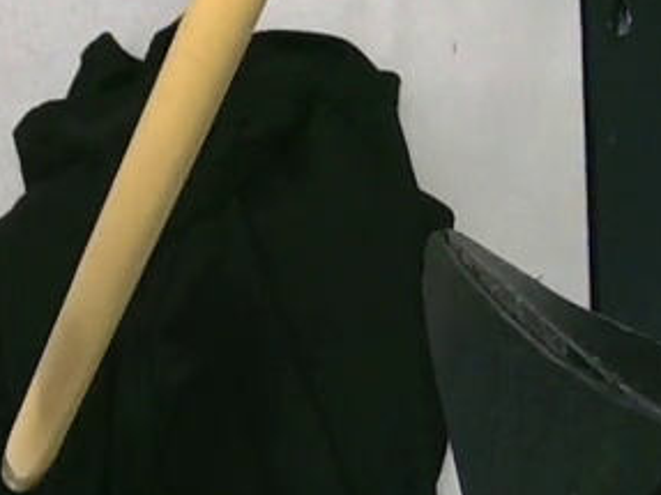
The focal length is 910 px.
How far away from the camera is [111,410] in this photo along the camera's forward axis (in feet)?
0.95

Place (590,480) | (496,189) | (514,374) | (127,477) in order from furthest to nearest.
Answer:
(496,189)
(127,477)
(514,374)
(590,480)

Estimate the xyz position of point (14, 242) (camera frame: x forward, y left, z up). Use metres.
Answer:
(0.311, 0.111, 0.001)

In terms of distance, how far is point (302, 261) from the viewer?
0.34 meters

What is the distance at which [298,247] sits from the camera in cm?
33.9

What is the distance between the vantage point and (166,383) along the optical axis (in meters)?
0.29

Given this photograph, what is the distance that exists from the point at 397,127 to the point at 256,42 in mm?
71

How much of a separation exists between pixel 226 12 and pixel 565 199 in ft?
0.88

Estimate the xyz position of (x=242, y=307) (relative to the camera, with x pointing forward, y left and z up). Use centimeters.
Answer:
(31.8, 3.1, -2.0)

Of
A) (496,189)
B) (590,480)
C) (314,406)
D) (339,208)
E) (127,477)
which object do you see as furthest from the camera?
(496,189)

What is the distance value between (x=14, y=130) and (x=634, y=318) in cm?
26.1

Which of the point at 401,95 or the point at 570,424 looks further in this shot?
the point at 401,95

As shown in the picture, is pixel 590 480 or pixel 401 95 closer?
pixel 590 480

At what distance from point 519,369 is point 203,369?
0.21 m

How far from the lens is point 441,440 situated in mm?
337

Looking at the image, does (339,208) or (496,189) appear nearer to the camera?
(339,208)

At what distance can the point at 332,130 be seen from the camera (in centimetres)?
36.8

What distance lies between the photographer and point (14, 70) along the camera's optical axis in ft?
1.31

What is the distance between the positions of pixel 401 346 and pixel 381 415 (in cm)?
2.6

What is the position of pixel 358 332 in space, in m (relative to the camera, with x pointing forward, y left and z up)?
(0.335, -0.009, -0.030)

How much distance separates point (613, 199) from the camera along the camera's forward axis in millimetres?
395

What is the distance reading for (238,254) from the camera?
12.79 inches

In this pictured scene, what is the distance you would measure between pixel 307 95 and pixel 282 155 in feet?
0.10
